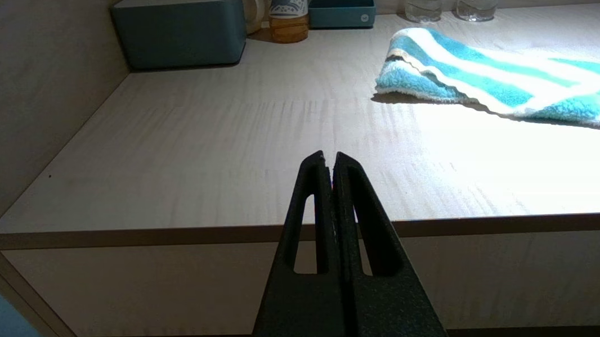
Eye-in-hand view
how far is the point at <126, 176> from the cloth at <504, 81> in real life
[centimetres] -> 41.1 cm
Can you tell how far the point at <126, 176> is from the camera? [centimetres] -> 33.9 cm
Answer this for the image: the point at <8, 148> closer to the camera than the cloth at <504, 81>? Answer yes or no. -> yes
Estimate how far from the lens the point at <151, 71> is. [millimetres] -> 540 mm
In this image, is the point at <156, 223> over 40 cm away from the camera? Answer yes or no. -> no
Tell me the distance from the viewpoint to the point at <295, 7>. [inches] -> 22.4 in
